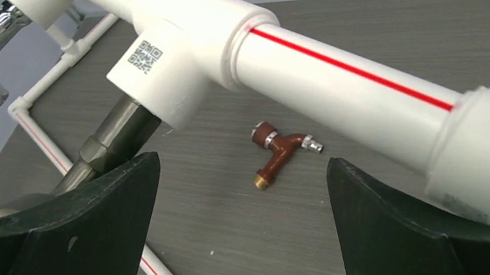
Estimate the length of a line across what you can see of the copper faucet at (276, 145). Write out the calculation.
True span ≈ 7.2 cm
Opposite edges: (261, 122), (287, 162)
Span in the image = √((287 − 261)² + (162 − 122)²) = 48 px
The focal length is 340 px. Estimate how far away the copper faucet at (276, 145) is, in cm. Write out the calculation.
Depth = focal length × true span ÷ span in the image = 340 × 7.2 ÷ 48 = 51.0 cm
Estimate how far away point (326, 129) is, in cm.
53.1
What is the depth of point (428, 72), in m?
0.521
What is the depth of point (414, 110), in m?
0.171
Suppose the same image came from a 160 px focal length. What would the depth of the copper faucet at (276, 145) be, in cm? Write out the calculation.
Depth = focal length × true span ÷ span in the image = 160 × 7.2 ÷ 48 = 24.0 cm
